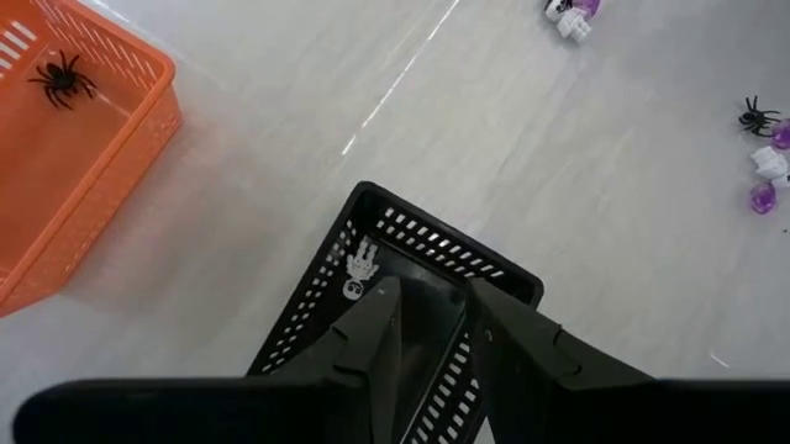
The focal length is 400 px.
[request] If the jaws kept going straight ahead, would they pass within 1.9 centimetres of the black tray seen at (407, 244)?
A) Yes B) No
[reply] B) No
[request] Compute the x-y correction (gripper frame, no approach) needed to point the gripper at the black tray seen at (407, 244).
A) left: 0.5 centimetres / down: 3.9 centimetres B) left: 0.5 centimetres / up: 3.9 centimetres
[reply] A) left: 0.5 centimetres / down: 3.9 centimetres
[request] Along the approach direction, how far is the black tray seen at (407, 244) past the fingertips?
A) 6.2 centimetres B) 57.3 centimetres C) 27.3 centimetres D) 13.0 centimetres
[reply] D) 13.0 centimetres
